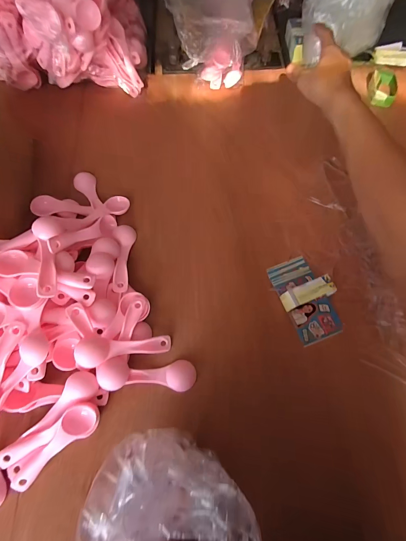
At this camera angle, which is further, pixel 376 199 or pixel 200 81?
pixel 200 81

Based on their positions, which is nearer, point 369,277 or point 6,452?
point 6,452

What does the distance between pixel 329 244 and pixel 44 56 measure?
1.884 feet

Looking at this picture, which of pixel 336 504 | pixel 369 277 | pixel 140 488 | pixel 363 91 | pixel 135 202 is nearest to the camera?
pixel 140 488

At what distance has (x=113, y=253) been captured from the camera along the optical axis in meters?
0.38

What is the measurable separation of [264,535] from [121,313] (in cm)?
29.2

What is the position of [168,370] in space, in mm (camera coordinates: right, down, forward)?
(-43, 127, 338)

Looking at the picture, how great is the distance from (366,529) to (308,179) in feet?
1.47

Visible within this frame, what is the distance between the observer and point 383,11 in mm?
485

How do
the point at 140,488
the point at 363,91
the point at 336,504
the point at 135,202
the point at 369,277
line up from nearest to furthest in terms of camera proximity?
the point at 140,488 < the point at 336,504 < the point at 369,277 < the point at 135,202 < the point at 363,91

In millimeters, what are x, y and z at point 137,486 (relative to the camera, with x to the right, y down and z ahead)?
(-51, 169, 208)

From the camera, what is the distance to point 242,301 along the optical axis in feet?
1.22

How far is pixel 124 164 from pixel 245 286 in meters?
0.31

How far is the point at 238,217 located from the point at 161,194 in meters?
0.14

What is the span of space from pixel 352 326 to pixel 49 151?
57.3 cm

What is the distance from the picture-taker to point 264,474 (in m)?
0.31

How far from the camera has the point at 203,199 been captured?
43.8 cm

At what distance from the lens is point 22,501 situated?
296mm

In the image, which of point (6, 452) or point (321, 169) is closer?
point (6, 452)

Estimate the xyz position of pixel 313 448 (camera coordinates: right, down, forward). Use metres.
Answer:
(0.129, 0.207, 0.309)

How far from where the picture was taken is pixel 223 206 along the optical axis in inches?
16.98

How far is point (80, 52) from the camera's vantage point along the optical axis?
0.45 m

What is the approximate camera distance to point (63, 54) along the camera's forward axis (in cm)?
43.9
